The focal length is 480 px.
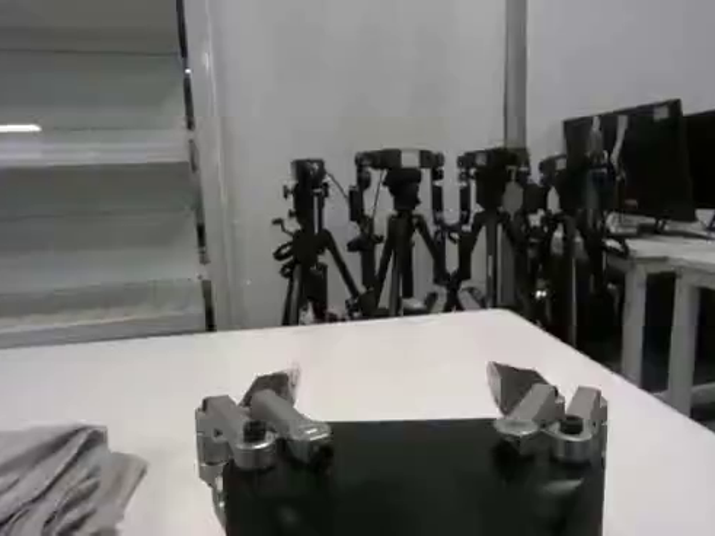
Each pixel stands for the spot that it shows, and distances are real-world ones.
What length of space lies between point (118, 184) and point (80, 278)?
28.5 cm

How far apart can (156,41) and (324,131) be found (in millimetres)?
561

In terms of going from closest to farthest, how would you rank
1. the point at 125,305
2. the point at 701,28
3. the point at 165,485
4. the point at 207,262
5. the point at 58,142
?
the point at 165,485 < the point at 207,262 < the point at 125,305 < the point at 58,142 < the point at 701,28

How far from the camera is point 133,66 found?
1.377 m

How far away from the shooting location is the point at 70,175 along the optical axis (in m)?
1.346

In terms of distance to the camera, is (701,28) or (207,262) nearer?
(207,262)

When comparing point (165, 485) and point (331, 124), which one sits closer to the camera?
point (165, 485)

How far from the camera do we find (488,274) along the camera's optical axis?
1327mm

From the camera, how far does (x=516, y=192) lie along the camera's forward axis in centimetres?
136.3

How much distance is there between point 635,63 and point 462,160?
1019mm

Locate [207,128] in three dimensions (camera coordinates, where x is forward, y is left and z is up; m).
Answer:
(1.449, 0.438, 0.407)

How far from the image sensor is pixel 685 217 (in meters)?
1.352

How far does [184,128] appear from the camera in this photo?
56.36 inches

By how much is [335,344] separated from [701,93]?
2.146 meters

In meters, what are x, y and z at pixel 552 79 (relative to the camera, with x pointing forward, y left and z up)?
(1.826, -0.755, 0.726)

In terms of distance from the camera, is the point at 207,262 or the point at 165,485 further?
the point at 207,262

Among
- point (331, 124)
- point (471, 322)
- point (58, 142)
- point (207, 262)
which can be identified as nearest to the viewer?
point (471, 322)

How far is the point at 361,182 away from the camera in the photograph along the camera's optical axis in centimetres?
125.2

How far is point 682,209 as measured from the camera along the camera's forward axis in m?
1.354

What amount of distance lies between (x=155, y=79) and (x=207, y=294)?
0.779 metres

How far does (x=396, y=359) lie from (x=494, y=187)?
924 mm

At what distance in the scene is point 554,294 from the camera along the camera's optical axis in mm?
1366

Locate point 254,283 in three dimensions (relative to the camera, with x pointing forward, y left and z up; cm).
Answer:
(164.8, 34.5, -5.3)
